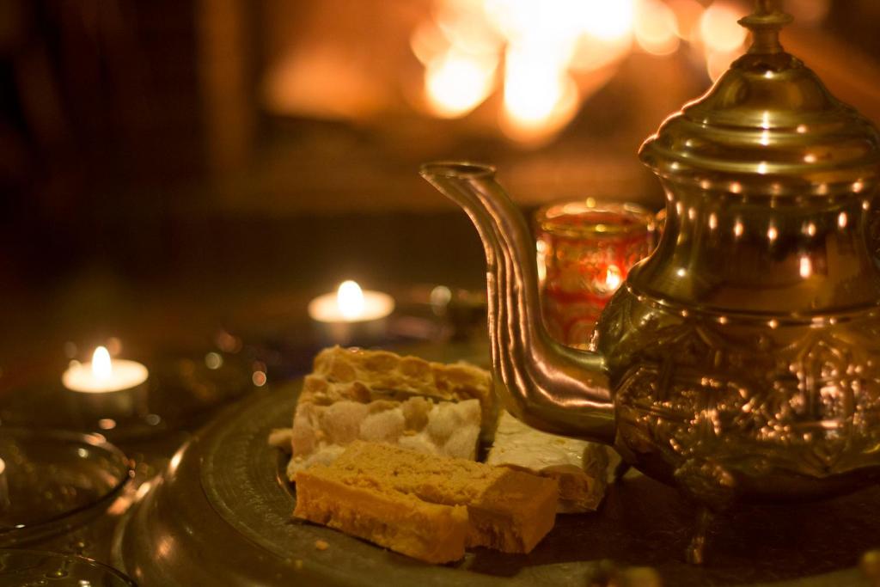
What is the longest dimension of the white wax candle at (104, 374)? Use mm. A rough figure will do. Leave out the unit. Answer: 41
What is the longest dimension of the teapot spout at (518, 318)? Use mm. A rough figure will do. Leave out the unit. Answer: 105
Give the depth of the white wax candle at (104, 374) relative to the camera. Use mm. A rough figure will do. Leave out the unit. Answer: 805
